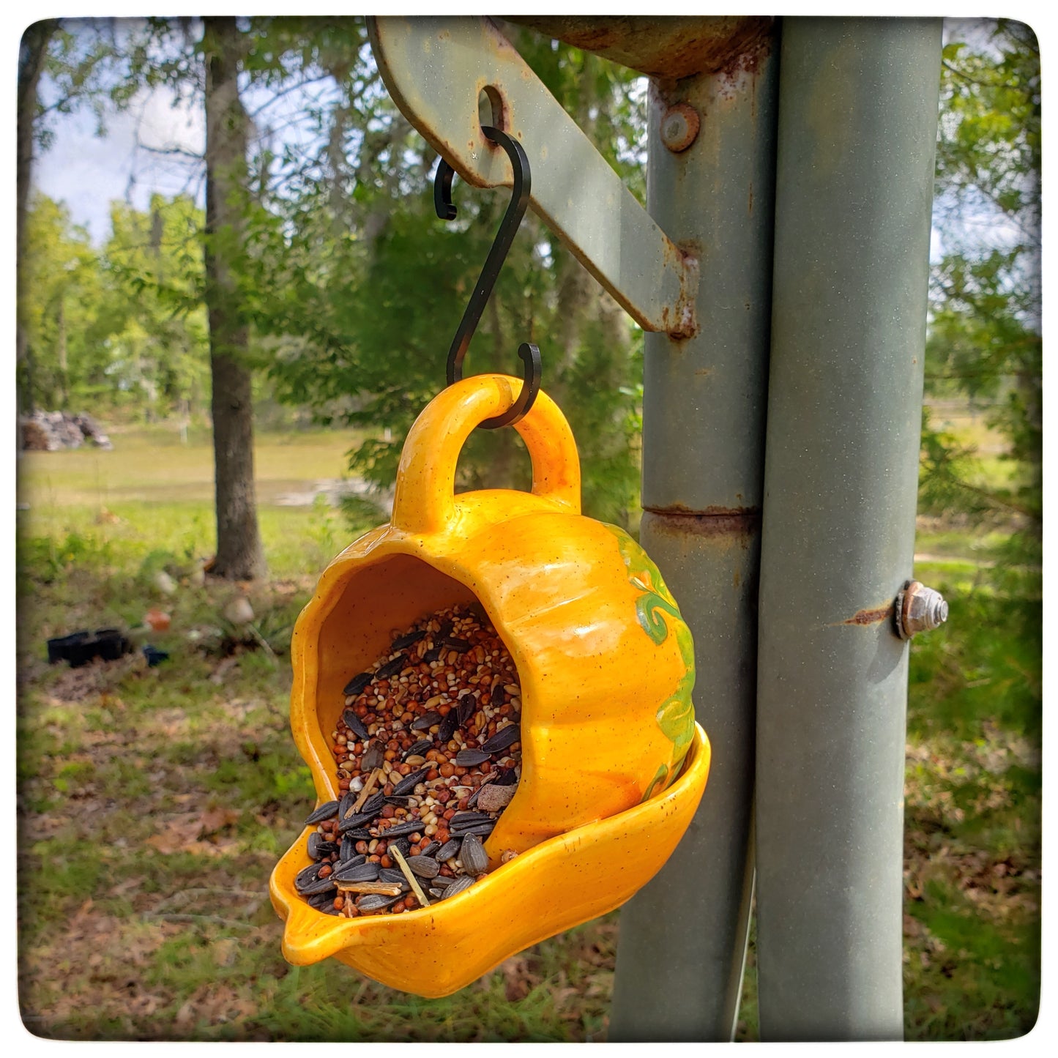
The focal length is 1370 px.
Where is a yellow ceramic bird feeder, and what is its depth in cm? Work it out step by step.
Pixel: (568, 694)
Edges: (492, 967), (523, 358)
Apparent span = sqrt((523 - 492)**2 + (967 - 358)**2) = 610 px
Actual span ~ 20.4 cm
Depth = focal length * actual span / apparent span = 1370 * 20.4 / 610 = 45.8 cm
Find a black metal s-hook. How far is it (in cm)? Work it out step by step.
Pixel: (491, 274)
Edges: (485, 126), (499, 427)
Apparent span = sqrt((499 - 485)**2 + (427 - 126)**2) = 301 px
Actual span ~ 10.3 cm
Depth = focal length * actual span / apparent span = 1370 * 10.3 / 301 = 46.9 cm
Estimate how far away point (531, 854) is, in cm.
44.6
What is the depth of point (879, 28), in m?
0.52
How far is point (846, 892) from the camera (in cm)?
54.5
